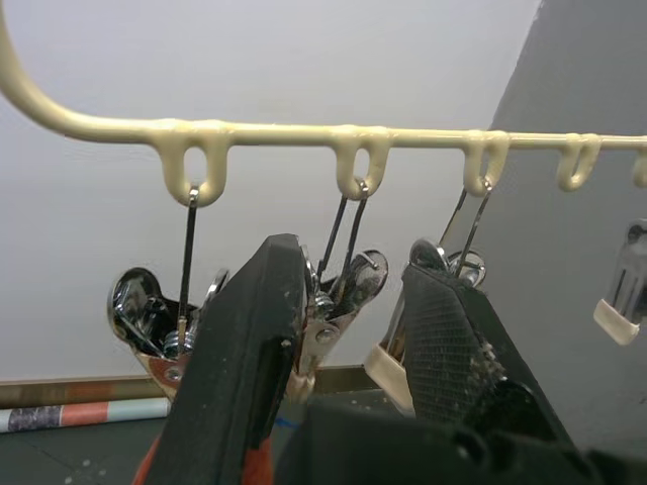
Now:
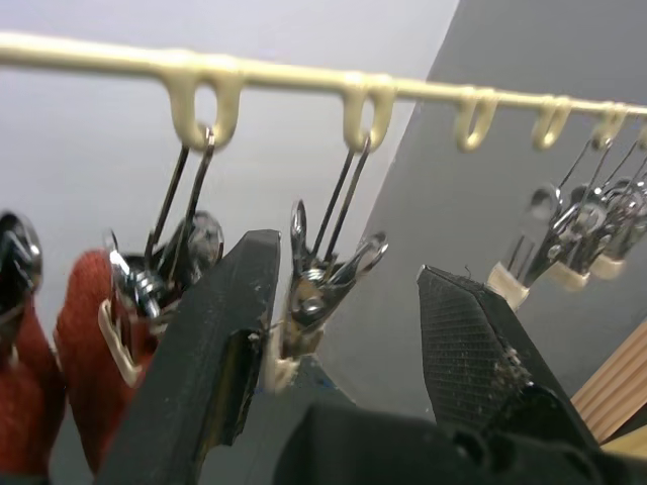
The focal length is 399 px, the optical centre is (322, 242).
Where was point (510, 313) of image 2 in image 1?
on the gripper
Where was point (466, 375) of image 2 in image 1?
on the gripper
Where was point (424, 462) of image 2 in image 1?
on the gripper
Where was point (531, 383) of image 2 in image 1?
on the gripper
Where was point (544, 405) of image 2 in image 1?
on the gripper
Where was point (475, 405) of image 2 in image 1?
on the gripper
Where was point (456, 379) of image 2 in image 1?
on the gripper
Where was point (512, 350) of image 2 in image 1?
on the gripper
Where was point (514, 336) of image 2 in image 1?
on the gripper
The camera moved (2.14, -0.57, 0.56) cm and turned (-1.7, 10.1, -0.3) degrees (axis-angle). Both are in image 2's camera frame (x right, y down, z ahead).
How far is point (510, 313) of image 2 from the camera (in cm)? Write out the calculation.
Same point in image 1: it moves with the camera, so can't triangulate
Depth by eye: about 8.0 cm
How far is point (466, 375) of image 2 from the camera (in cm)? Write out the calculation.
Same point in image 1: it moves with the camera, so can't triangulate
Depth by eye: about 7.4 cm
